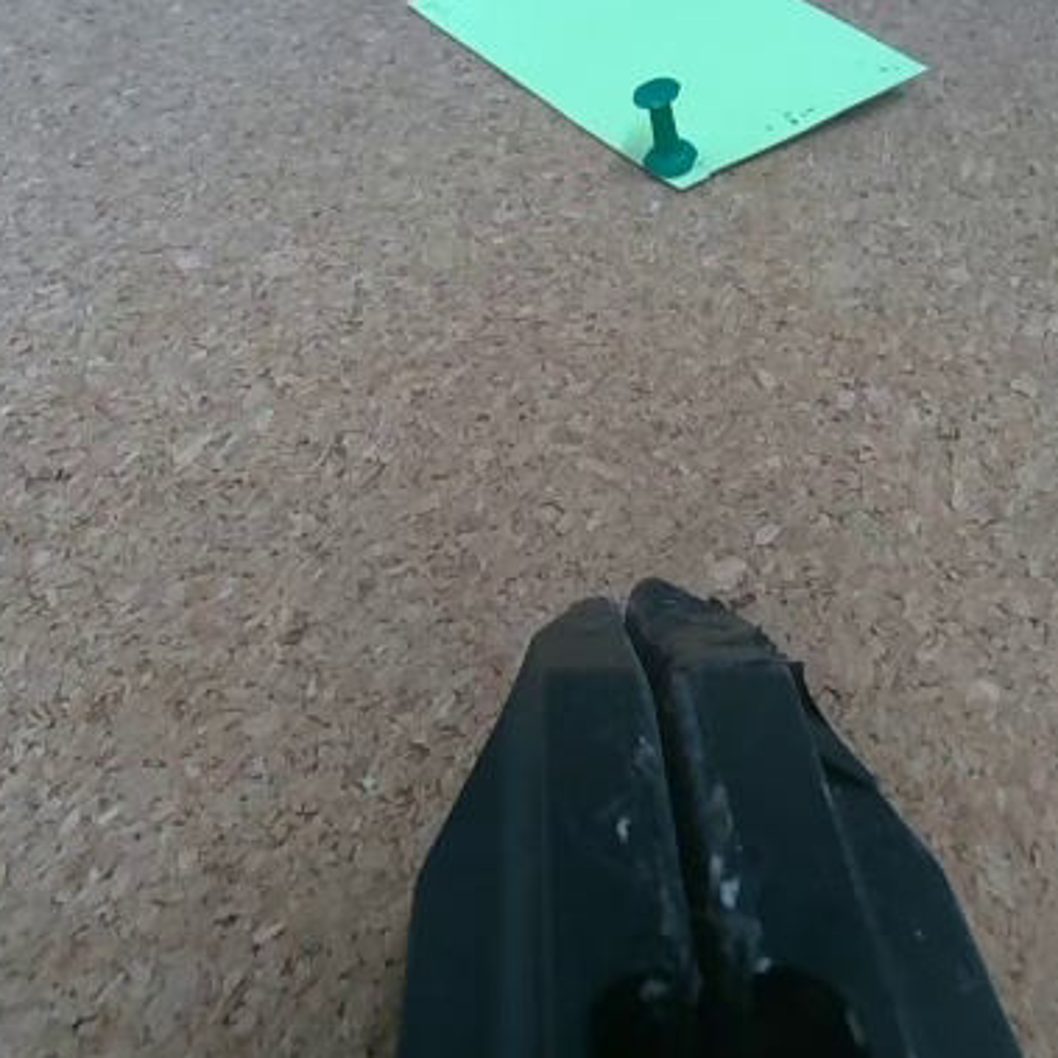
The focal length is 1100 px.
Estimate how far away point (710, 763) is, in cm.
6.7
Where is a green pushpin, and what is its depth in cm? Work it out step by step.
Location: (662, 127)
Edges: (659, 78), (672, 178)
Span in the image = √((672 - 659)² + (178 - 78)²) = 101 px
Real span ≈ 1.5 cm
Depth = focal length · real span / span in the image = 1100 · 1.5 / 101 = 16.3 cm
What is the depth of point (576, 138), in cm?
16.6
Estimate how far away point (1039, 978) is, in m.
0.086
